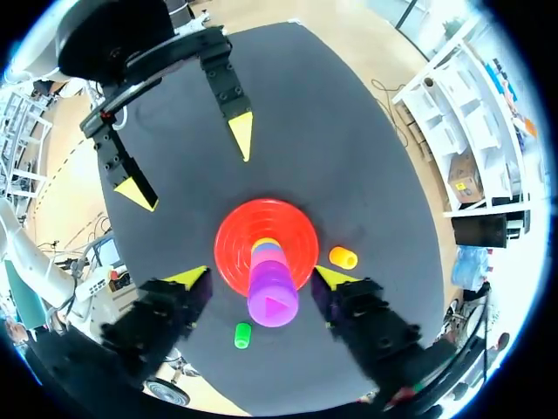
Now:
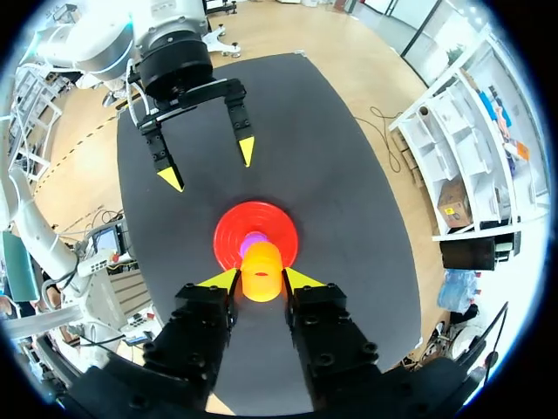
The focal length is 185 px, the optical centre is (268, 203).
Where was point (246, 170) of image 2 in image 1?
[246, 163]
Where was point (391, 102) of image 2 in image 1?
[391, 74]
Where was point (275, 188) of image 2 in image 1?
[285, 180]
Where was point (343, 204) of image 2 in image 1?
[365, 193]
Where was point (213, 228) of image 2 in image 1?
[213, 235]
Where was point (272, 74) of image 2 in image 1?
[266, 46]
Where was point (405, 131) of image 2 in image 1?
[410, 103]
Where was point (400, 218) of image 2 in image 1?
[425, 204]
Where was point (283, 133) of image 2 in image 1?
[288, 112]
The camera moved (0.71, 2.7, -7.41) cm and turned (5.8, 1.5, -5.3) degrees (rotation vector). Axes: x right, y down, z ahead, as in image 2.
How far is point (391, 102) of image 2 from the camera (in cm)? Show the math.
Match in image 1: (391, 74)
Lens distortion: too large to triangulate
Depth by eye ≈ 130.0 cm
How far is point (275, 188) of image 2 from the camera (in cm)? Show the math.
Match in image 1: (285, 180)
Lens distortion: small
With the camera's turn undone = (285, 180) rotated by (-5.8, -1.5, 5.3) degrees = (281, 200)
Shift in y = 200 − 188 = 12 px
Pixels from centre = 200 − 203 = -3 px
Depth = (focal length × move down − pixels from centre × move ahead) / shift = (185 × 2.7 − (-3) × (-7.41)) / 12 = (499.5 − 22.23) / 12 = 477.27 / 12 = 39.8 cm
